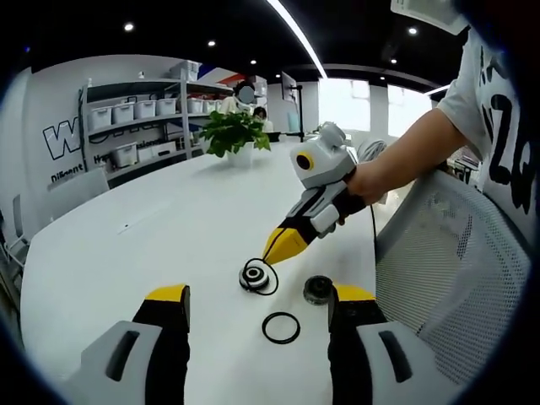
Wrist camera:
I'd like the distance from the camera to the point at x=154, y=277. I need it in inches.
10 in
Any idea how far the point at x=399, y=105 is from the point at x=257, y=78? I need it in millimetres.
4267 mm
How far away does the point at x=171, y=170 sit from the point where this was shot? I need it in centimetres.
96 cm
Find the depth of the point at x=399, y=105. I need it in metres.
3.58 m
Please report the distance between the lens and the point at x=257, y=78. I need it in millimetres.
4013 mm
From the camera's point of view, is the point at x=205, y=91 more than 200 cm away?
yes
